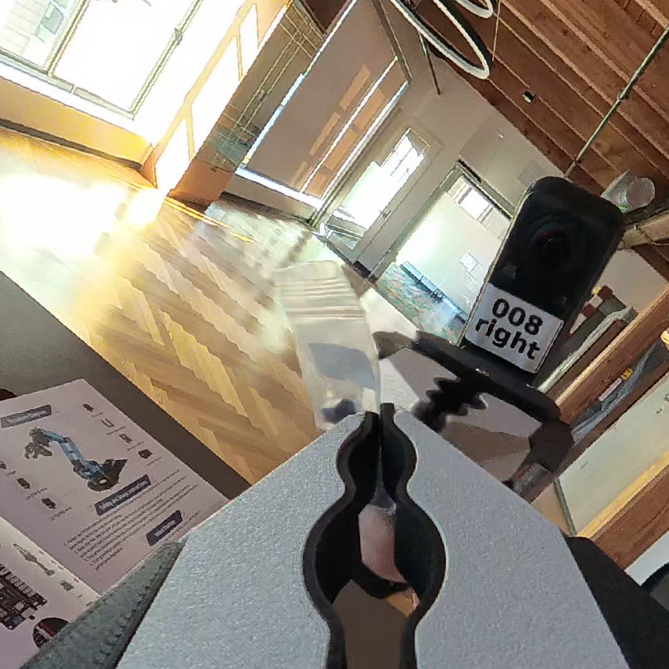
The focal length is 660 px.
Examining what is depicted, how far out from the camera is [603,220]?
27.5 centimetres

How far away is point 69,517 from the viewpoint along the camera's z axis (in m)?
0.460

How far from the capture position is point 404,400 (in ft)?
0.643

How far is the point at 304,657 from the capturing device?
7.2 cm

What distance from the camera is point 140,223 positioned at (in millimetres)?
5338

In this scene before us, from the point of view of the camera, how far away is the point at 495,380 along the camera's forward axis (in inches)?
10.63
